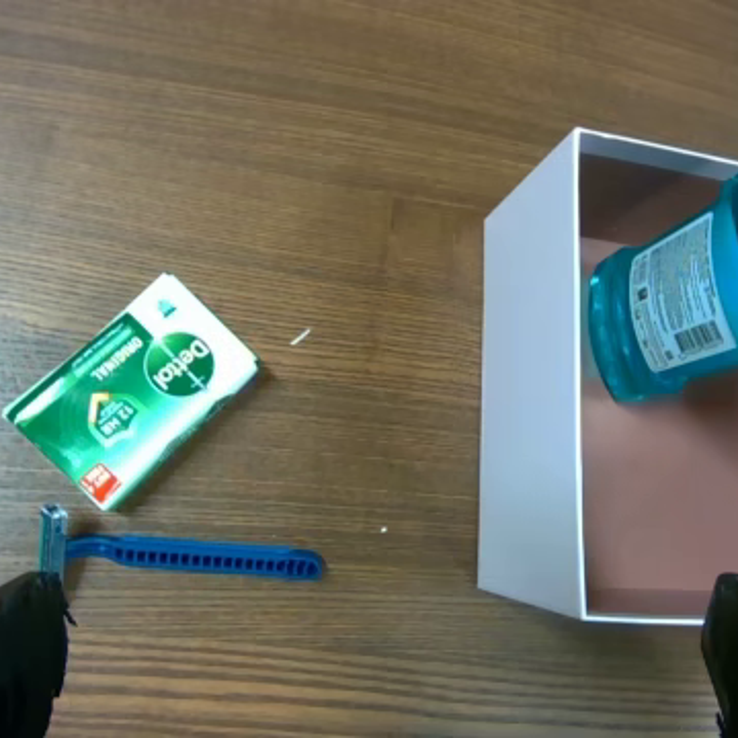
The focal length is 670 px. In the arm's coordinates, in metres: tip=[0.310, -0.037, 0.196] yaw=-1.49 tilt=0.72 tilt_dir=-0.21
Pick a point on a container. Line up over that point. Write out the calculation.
Container: at (531, 390)
Going straight down, the gripper lands at: (268, 549)
Gap right in the picture ≈ 0.102 m
Gap up in the picture ≈ 0.066 m
Picture right, in the arm's axes = (cos(yaw), sin(yaw)) = (cos(-1.49), sin(-1.49)) = (0.081, -0.997)
Picture up, in the arm's axes = (-sin(yaw), cos(yaw)) = (0.997, 0.081)
Move = gap right · picture right + gap up · picture up = 0.102 · (0.081, -0.997) + 0.066 · (0.997, 0.081) = (0.074, -0.096) m
New position = tip + move = (0.310, -0.037) + (0.074, -0.096) = (0.384, -0.133) m
Distance to move = √(0.074² + (-0.096)²) = 0.121 m
Lined up to begin with (within 0.02 m)? 0.121 ≥ 0.02, so no
